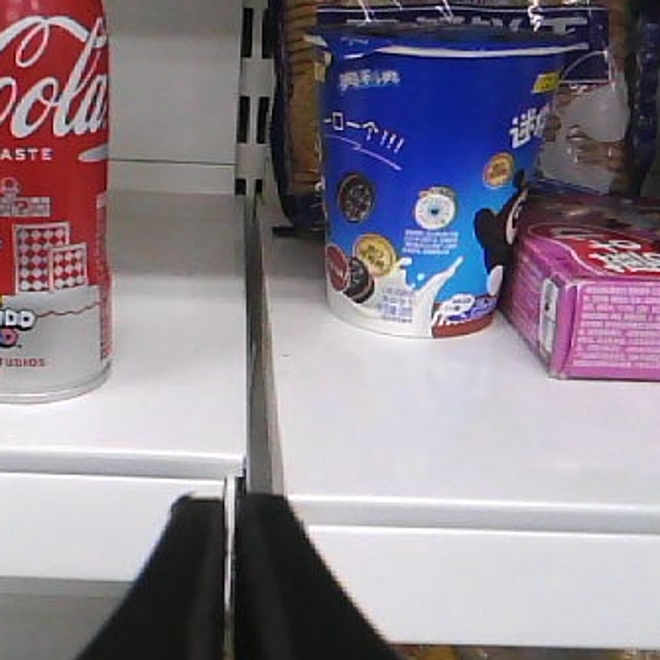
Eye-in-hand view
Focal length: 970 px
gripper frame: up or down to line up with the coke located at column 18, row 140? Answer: Up
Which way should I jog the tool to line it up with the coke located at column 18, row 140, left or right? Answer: Left
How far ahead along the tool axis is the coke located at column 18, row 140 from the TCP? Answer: 17.2 centimeters
